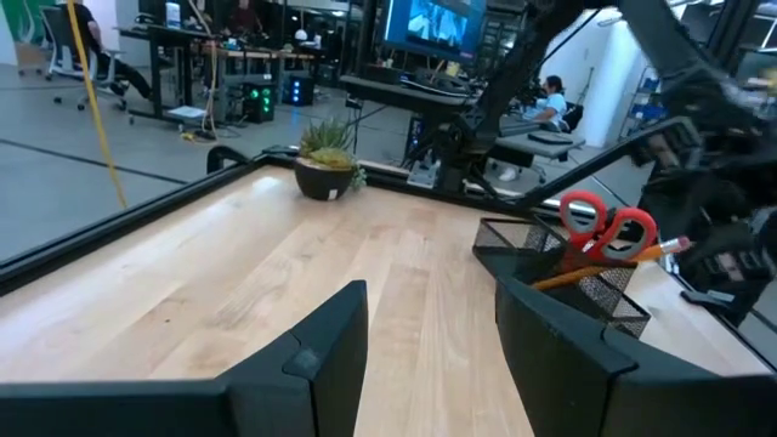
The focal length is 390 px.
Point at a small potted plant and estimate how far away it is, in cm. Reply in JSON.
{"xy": [328, 170], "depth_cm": 61.7}
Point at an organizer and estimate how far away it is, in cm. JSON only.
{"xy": [529, 260], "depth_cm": 45.1}
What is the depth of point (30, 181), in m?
2.328
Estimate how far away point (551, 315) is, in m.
0.079
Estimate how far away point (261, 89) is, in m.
3.987
